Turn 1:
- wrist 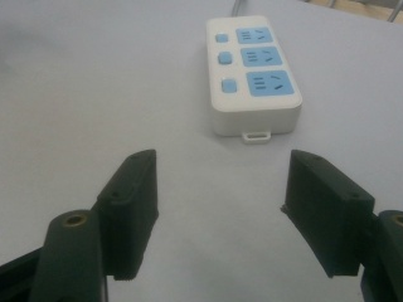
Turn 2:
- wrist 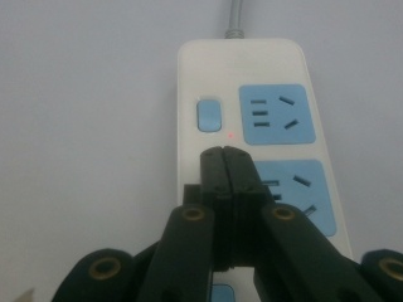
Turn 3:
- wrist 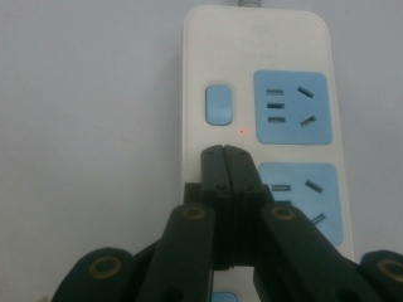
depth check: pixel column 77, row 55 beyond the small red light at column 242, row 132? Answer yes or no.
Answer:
yes
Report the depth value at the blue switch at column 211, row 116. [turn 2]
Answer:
13.6 centimetres
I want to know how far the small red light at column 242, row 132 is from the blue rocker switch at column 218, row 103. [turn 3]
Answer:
1.6 centimetres
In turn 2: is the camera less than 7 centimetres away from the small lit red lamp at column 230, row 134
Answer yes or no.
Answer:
no
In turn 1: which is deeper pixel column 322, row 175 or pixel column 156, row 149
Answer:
pixel column 156, row 149
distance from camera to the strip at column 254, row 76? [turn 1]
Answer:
23.5 centimetres
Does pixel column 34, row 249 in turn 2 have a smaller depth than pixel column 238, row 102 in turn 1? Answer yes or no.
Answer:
yes
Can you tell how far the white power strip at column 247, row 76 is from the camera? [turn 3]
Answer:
12.3 centimetres
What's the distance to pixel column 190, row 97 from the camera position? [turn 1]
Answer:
26.9 centimetres
